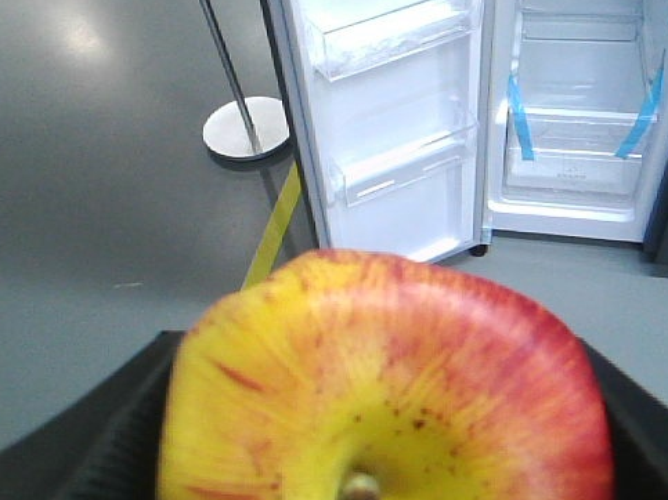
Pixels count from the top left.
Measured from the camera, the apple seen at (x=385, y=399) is 9 cm away.
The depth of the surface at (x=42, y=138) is 215 cm.
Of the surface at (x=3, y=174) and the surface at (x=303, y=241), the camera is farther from the surface at (x=3, y=174).
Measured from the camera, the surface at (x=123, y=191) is 193 cm away.
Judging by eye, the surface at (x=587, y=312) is 146 cm from the camera.
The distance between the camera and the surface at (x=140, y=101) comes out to 222 cm.
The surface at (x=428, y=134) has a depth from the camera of 125 cm.
